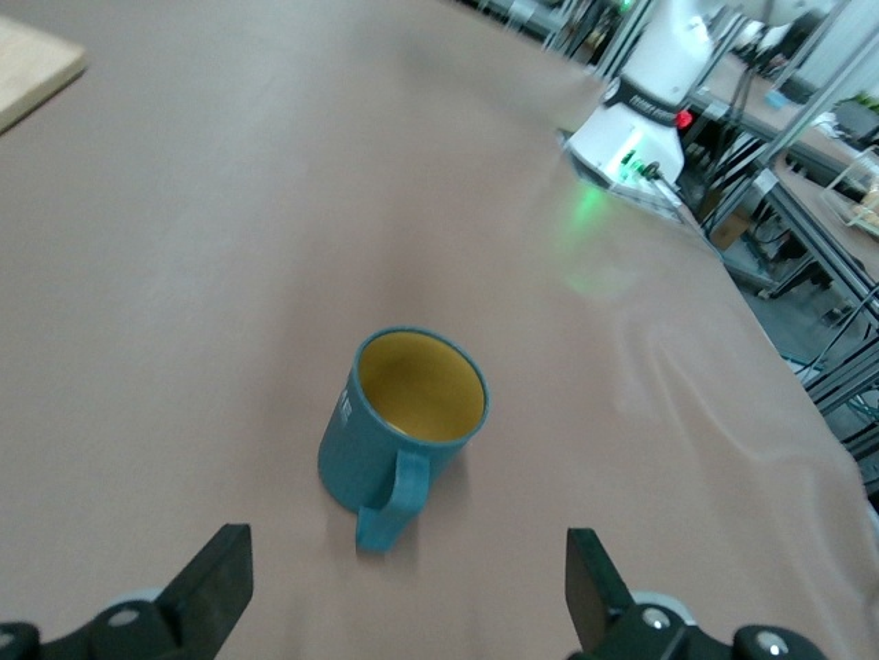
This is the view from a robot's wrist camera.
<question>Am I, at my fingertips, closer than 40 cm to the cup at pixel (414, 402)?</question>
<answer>yes</answer>
